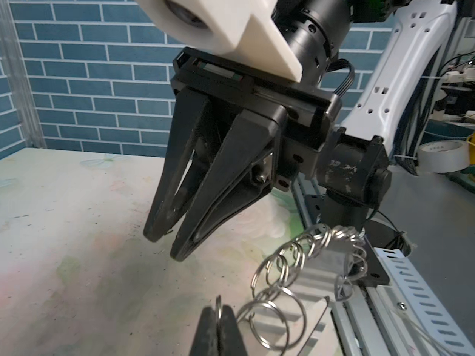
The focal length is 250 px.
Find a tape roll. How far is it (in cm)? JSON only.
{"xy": [442, 156], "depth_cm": 59.2}
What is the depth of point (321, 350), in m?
0.26
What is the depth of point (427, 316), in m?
0.29
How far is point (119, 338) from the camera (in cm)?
26.5
